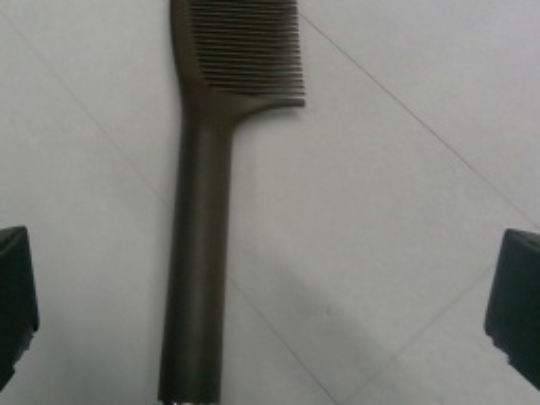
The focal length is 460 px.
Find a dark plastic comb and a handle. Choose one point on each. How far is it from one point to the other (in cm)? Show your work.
Dark plastic comb: at (236, 15), depth ≈ 18.1 cm
Handle: at (194, 301), depth ≈ 14.6 cm
Offset in the image plane ≈ 10.8 cm
Depth offset = 18.1 − 14.6 = 3.5 cm
Total distance = √(offset in the image plane² + depth offset²) = √(10.8² + 3.5²) = 11.4 cm
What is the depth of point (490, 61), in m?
0.174
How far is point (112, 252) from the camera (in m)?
0.164
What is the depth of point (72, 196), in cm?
17.0
